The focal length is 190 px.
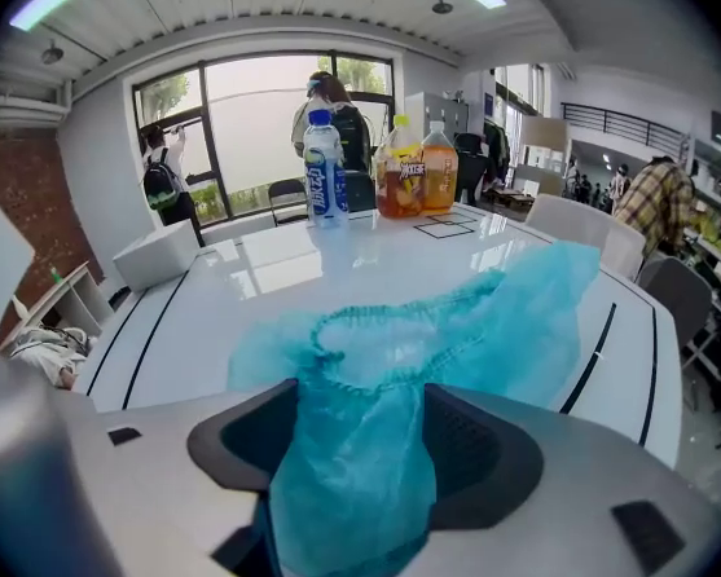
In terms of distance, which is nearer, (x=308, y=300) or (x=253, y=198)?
(x=308, y=300)

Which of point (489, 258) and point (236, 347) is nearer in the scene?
point (236, 347)

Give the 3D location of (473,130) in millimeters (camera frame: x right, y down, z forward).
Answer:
(1784, -2513, 2349)

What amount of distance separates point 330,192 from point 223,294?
0.791ft

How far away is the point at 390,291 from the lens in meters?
0.19

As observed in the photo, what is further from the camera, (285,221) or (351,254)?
(285,221)

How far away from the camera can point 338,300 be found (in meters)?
0.18

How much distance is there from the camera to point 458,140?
5.012 feet

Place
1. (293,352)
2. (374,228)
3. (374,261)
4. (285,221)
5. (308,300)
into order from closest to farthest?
(293,352)
(308,300)
(374,261)
(374,228)
(285,221)

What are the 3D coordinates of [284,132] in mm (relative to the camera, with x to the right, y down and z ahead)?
(-995, -2057, 2075)

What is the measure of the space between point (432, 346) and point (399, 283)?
8.6cm

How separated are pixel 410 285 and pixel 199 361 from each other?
0.21m

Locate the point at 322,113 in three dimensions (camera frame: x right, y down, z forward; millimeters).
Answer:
(-61, -293, 259)

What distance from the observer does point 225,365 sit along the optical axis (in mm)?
125

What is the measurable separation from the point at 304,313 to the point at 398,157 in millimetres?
328

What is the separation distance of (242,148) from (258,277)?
2847mm

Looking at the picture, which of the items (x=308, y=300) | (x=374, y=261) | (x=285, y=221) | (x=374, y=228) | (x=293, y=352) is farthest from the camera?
(x=285, y=221)

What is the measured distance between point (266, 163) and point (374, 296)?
9.511 ft

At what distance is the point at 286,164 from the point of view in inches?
91.01

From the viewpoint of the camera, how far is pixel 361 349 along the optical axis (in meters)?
0.13

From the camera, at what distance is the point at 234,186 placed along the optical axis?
2.16 m

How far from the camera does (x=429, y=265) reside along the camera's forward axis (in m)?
0.23

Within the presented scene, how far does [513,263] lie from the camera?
0.756ft
